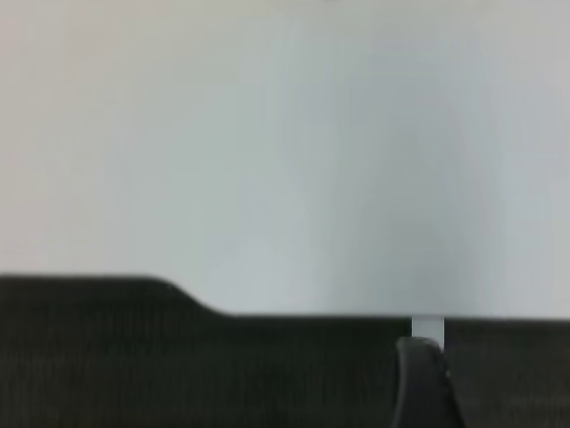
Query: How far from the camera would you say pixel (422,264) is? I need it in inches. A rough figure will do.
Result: 17
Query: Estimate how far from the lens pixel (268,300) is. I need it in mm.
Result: 432
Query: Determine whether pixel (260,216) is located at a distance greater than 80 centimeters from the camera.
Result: No
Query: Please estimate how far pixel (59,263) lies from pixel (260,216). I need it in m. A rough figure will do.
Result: 0.14
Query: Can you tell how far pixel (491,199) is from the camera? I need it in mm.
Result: 444
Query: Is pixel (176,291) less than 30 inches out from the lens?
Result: Yes
